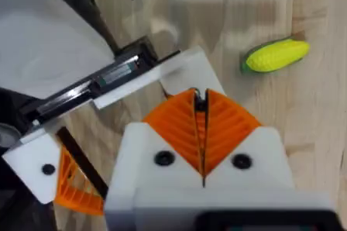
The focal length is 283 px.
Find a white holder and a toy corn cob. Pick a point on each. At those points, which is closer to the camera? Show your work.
White holder: at (185, 68), depth ≈ 21.0 cm
Toy corn cob: at (276, 55), depth ≈ 35.9 cm
Compare the depths: 21.0 < 35.9
Answer: white holder
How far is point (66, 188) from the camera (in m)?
0.236
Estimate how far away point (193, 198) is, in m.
0.099
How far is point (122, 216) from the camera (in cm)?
10.0
